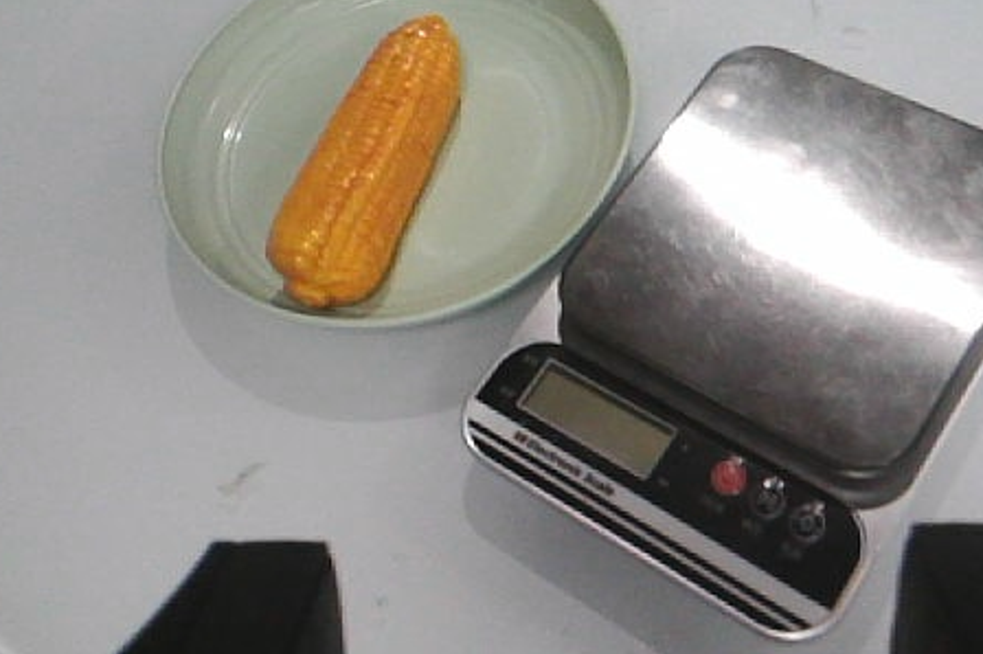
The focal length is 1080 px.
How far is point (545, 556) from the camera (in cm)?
37.8
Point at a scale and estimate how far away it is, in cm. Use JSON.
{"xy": [742, 365], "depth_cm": 36.2}
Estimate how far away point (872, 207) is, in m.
0.384
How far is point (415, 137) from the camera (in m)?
0.427
